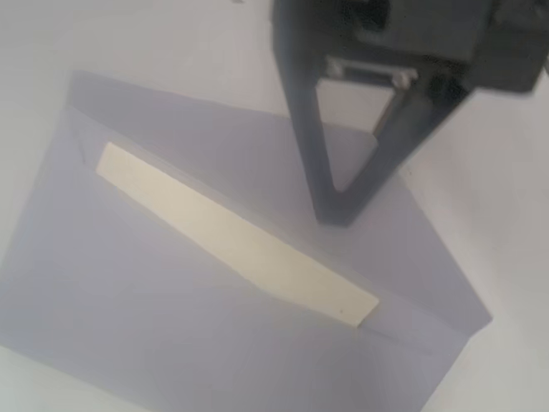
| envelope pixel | <184, 356> |
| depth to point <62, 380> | 19.6 cm. |
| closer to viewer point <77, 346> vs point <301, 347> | Point <77, 346>. |
